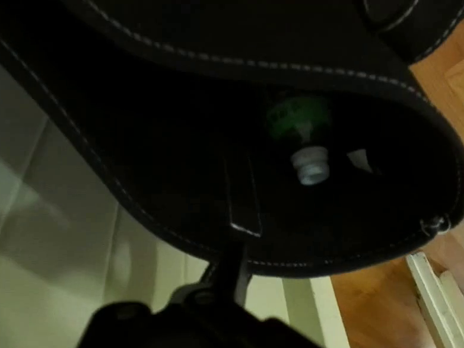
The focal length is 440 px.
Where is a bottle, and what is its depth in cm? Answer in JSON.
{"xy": [298, 115], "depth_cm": 34.5}
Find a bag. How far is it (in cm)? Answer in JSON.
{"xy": [174, 53], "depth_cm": 16.9}
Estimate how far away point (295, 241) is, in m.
0.30
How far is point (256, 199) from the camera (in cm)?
32.2
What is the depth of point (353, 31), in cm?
21.5
